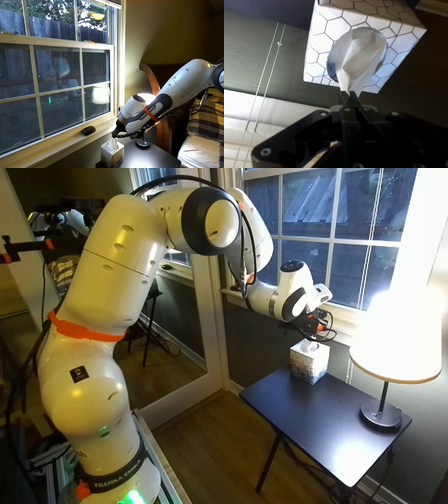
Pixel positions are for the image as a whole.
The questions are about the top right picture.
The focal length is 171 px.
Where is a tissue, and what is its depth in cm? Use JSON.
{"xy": [361, 58], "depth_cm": 18.0}
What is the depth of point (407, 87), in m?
0.453
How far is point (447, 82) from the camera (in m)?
0.504
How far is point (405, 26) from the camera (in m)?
0.171
